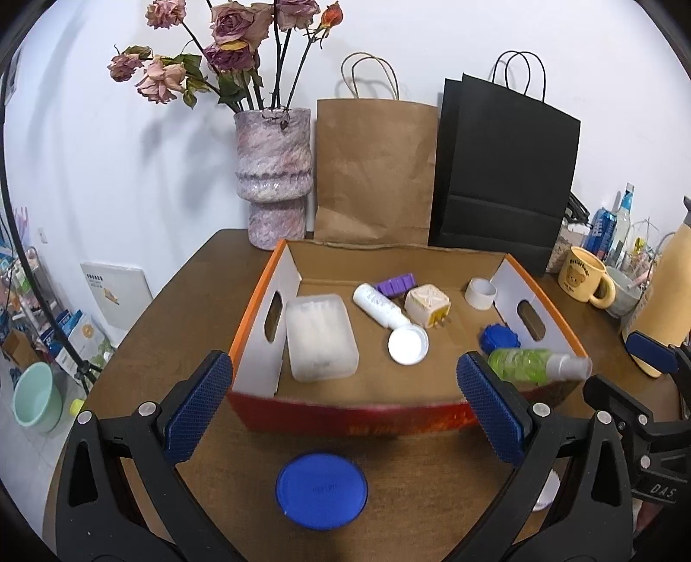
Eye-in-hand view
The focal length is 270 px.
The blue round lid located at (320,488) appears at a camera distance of 5.6 in.
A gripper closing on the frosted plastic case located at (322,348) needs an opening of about 2.5 in.
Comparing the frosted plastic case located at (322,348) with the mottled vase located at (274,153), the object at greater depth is the mottled vase.
